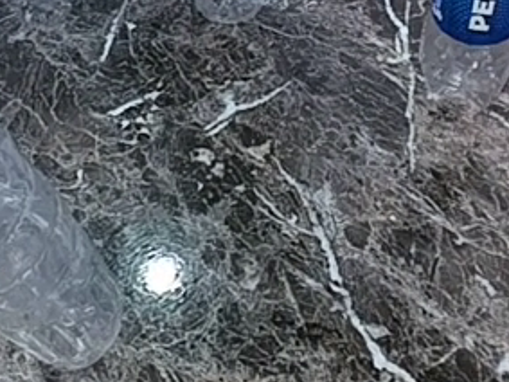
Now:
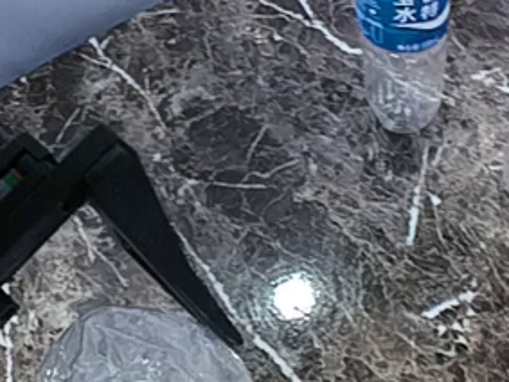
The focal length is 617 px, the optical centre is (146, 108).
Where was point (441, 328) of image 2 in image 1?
[125, 123]
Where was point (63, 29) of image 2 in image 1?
out of view
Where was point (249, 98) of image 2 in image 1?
out of view
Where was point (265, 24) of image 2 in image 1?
out of view
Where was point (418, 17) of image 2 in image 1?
out of view
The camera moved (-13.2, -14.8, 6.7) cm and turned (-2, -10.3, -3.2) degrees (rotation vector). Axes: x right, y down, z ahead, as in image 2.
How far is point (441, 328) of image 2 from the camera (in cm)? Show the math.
Same point in image 1: (125, 123)
Lens distortion: too large to triangulate
Depth ~ 35.6 cm
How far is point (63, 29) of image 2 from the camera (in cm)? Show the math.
Same point in image 1: out of view, so can't triangulate
Depth ~ 68.7 cm
